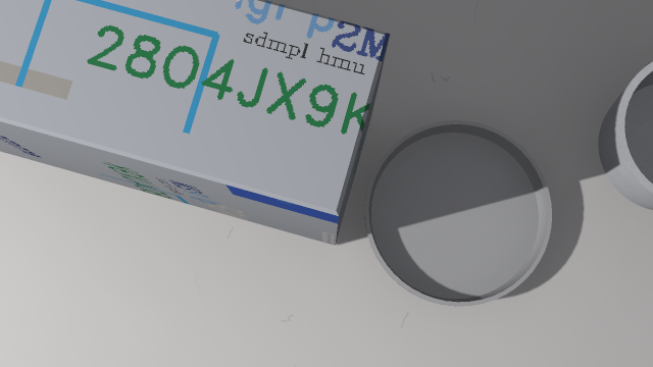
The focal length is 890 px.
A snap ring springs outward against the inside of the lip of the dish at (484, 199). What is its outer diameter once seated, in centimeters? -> 5.1
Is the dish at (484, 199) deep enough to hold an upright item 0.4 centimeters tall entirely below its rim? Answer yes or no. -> yes
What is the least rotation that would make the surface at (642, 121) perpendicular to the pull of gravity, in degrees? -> 0
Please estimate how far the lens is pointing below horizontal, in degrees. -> 82
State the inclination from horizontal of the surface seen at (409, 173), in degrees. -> 0
